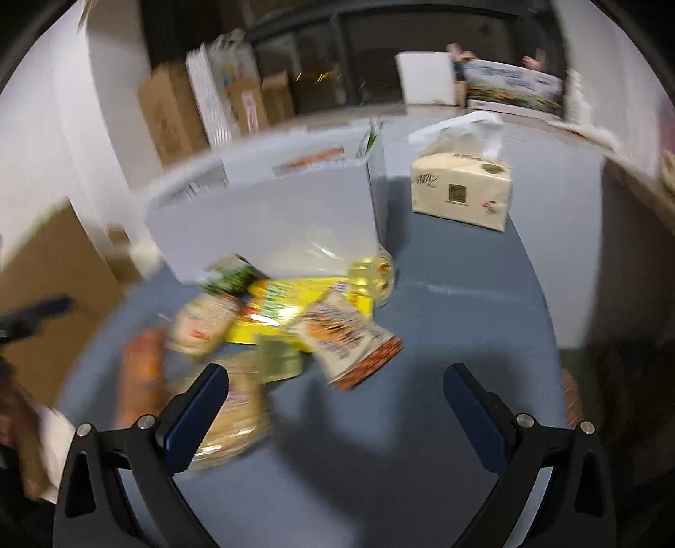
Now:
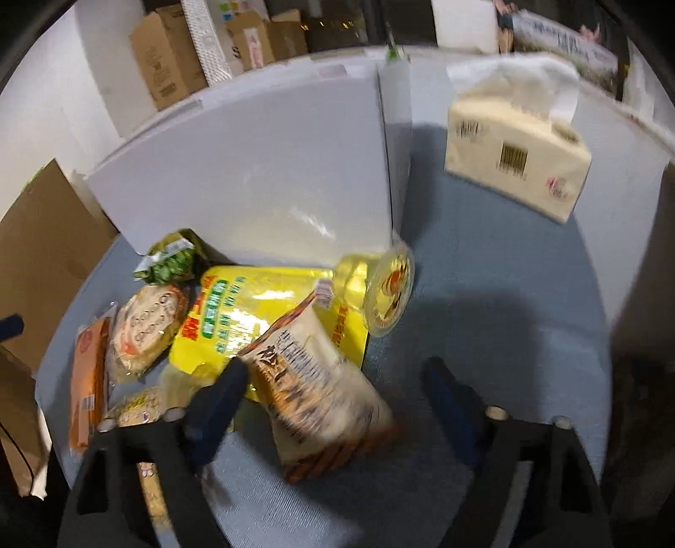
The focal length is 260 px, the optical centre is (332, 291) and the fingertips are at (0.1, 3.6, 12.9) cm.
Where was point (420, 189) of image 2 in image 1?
[396, 223]
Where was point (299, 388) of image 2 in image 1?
[339, 325]
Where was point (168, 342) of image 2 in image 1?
[230, 330]
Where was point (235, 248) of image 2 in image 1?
[275, 267]
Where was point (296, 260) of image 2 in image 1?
[317, 273]
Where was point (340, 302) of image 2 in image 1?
[352, 291]
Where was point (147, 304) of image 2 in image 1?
[207, 307]
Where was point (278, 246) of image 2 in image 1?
[303, 265]
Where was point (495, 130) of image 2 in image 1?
[442, 176]
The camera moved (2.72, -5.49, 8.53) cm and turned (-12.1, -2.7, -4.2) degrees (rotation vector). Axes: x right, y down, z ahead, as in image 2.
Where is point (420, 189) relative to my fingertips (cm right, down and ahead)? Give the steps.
In image 1: (396, 223)
Lens distortion: too large to triangulate
Depth: about 21.1 cm
Right of the camera: about 7.9 cm
Down from the camera: about -9.2 cm
From the fingertips = (right, down, depth) - fingertips = (7.9, -9.2, 21.1) - (0.1, 3.6, 12.9) = (7.8, -12.8, 8.2) cm
Between the fingers? no
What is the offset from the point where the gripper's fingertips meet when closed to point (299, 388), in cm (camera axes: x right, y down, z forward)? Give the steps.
In image 1: (339, 325)
Lens distortion: small
With the camera's turn undone = (339, 325) rotated by (12.1, 2.7, 4.2) degrees = (351, 271)
Parallax in y = 271 - 388 = -117 px
Pixels from centre = 271 - 291 = -20 px
Depth = (focal length * move down - pixels from centre * move ahead) / parallax = (260 * (-5.49) - (-20) * 8.53) / (-117) = (-1427.4 - (-170.6)) / (-117) = -1256.8 / (-117) = 10.7 cm
Right of the camera: about -1.4 cm
Down from the camera: about 4.3 cm
From the fingertips = (right, down, depth) - fingertips = (-1.4, 4.3, 10.7) - (0.1, 3.6, 12.9) = (-1.5, 0.7, -2.2) cm
Between the fingers? yes
